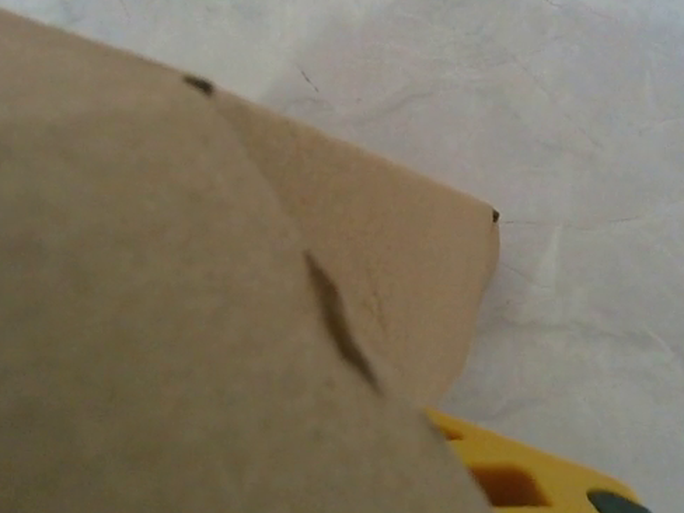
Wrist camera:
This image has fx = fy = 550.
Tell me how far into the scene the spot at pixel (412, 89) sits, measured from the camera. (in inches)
10.0
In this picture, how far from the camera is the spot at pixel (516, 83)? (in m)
0.236
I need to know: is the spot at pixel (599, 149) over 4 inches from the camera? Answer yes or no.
Yes
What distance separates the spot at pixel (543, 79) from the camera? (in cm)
23.2
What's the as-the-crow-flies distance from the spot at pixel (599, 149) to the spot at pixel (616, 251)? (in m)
0.043
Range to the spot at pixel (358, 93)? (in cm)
26.5
